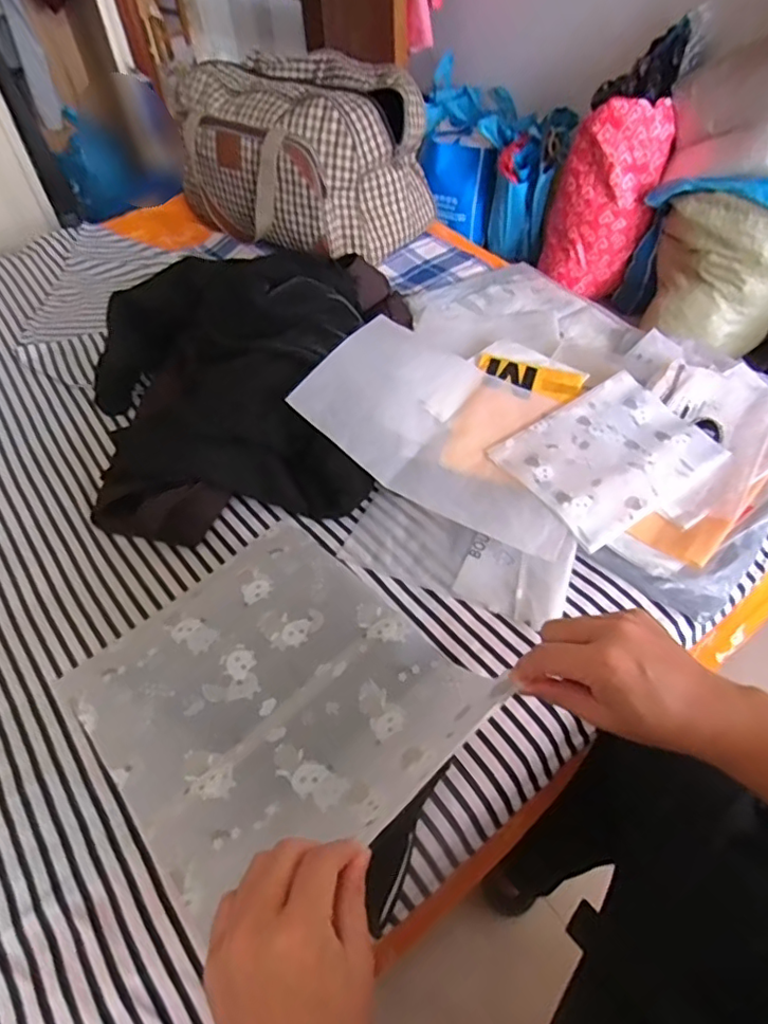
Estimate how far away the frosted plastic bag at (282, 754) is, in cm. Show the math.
Edge pixels: (182, 914), (509, 680)
True size ≈ 34.8 cm
Size in pixels = √((509 − 182)² + (914 − 680)²) = 402 px
Focal length ≈ 590 px
Distance from the camera = focal length × true size / size in pixels = 590 × 34.8 / 402 = 51.1 cm
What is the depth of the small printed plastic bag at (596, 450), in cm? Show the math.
Edge pixels: (490, 452), (729, 456)
True size ≈ 32.8 cm
Size in pixels = √((729 − 490)² + (456 − 452)²) = 239 px
Distance from the camera = focal length × true size / size in pixels = 590 × 32.8 / 239 = 81.0 cm
